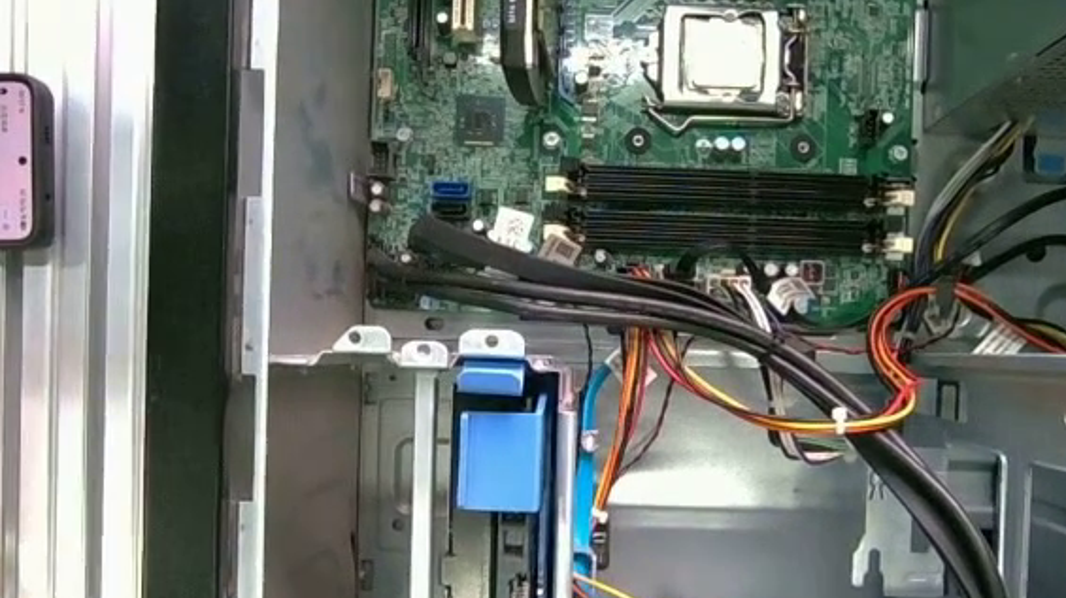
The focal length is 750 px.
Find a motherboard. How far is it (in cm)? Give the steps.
Pixel: (661, 85)
Edge pixels: (373, 96), (912, 114)
Size in the image = √((912 − 373)² + (114 − 96)²) = 539 px
Physical size ≈ 24.4 cm
Distance = focal length × physical size ÷ size in the image = 750 × 24.4 ÷ 539 = 34.0 cm
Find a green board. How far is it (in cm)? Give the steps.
Pixel: (434, 136)
Edge pixels: (376, 79), (912, 79)
Size in the image = 912 − 376 = 536 px
Physical size ≈ 24.2 cm
Distance = focal length × physical size ÷ size in the image = 750 × 24.2 ÷ 536 = 33.9 cm
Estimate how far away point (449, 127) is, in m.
0.335
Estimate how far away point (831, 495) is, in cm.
35.6
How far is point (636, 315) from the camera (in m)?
0.271
